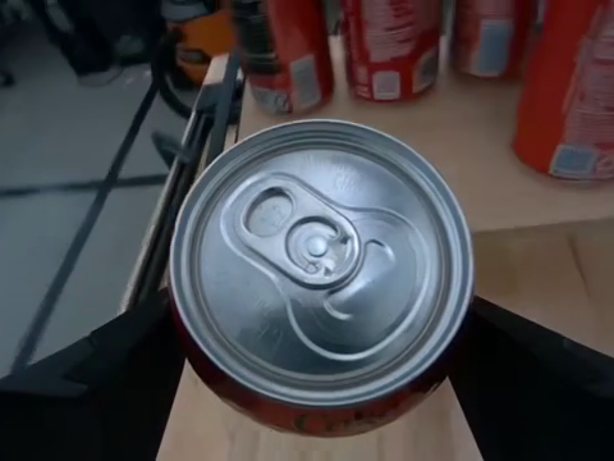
the orange can located at column 493, row 21 relative to gripper	right 5 inches, up 4 inches, forward 7 inches
lateral and vertical TCP move to the red can located at column 279, row 26	left 0 inches, up 4 inches
the red can located at column 279, row 26 approach depth from the fingertips	7 inches
